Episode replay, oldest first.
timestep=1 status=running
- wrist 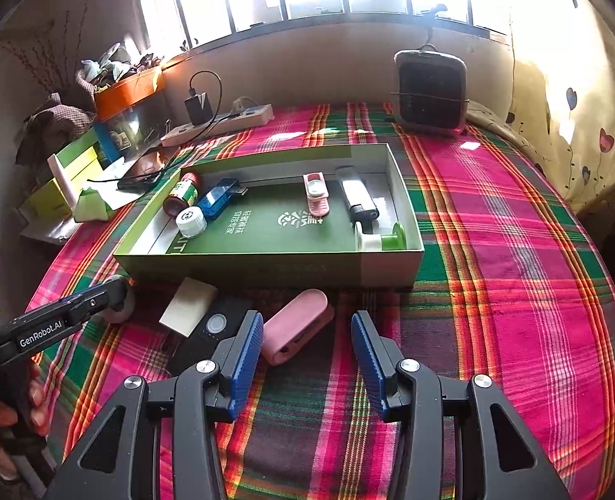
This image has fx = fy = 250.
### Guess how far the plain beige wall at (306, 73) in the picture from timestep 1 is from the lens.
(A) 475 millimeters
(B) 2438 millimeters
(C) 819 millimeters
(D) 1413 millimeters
A

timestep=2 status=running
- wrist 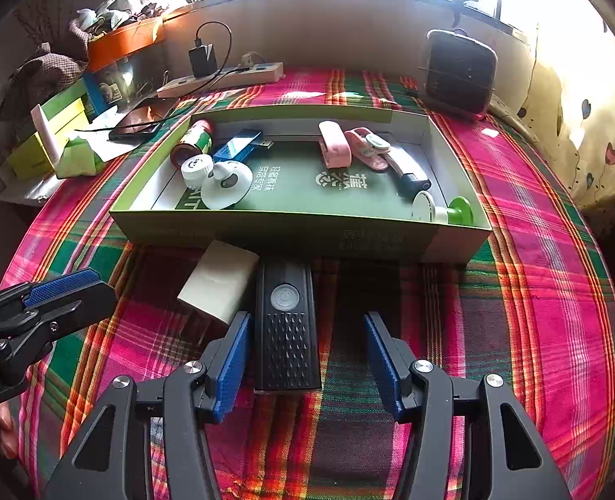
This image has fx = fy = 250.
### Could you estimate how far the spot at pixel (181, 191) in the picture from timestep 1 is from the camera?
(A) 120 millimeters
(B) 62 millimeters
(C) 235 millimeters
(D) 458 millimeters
C

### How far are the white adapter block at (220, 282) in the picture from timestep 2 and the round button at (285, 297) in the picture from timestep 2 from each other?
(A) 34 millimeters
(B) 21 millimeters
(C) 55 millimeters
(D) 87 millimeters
A

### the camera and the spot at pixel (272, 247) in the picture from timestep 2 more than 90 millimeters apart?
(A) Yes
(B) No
A

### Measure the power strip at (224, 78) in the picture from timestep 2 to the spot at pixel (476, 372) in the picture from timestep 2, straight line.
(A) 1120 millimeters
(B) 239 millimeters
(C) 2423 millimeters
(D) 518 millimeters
D

